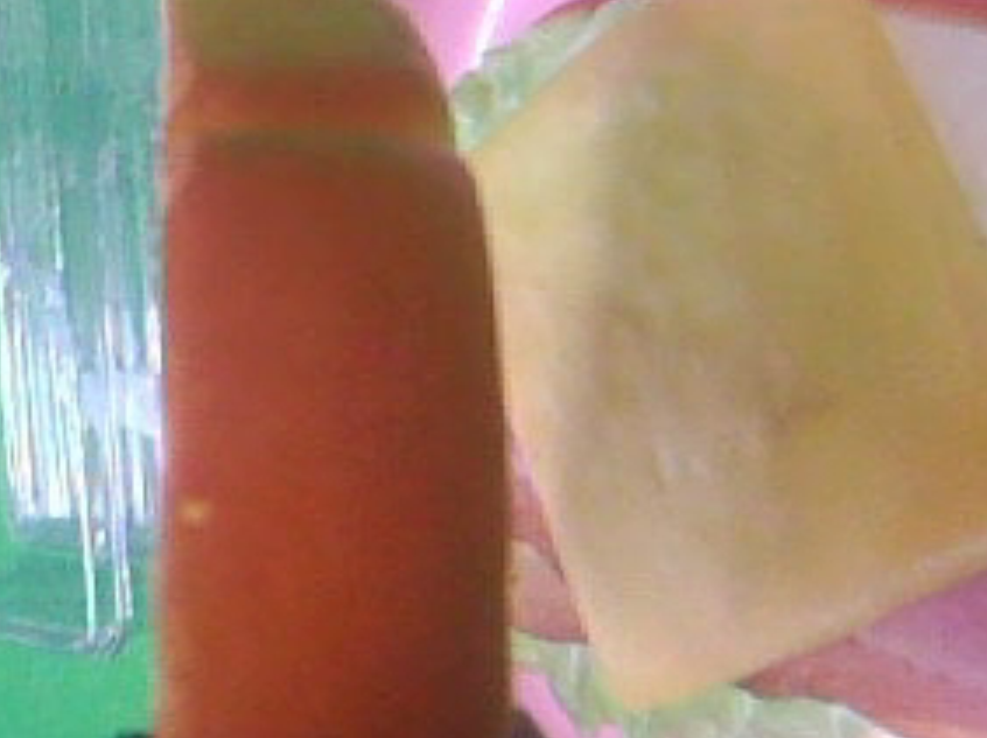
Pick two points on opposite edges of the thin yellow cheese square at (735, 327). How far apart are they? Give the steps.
Physical span ≈ 9.3 cm
Edges: (605, 32), (866, 621)
Apparent span = √((866 − 605)² + (621 − 32)²) = 644 px
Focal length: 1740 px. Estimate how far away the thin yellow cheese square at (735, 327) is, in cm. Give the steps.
Depth = focal length × physical span ÷ apparent span = 1740 × 9.3 ÷ 644 = 25.1 cm
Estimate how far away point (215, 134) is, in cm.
9.1
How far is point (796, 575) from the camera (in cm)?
23.3
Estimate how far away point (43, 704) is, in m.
0.474
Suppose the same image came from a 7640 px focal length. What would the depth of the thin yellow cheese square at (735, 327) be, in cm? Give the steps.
Depth = focal length × physical span ÷ apparent span = 7640 × 9.3 ÷ 644 = 110.3 cm
